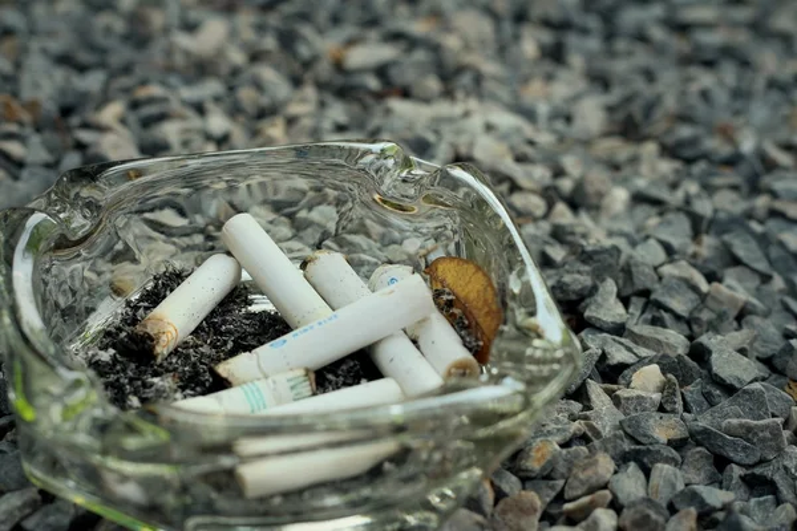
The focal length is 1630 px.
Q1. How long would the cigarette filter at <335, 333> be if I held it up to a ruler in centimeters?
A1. 4 centimeters

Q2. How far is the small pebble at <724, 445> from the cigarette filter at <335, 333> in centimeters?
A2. 7 centimeters

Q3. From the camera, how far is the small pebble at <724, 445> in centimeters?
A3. 29 centimeters

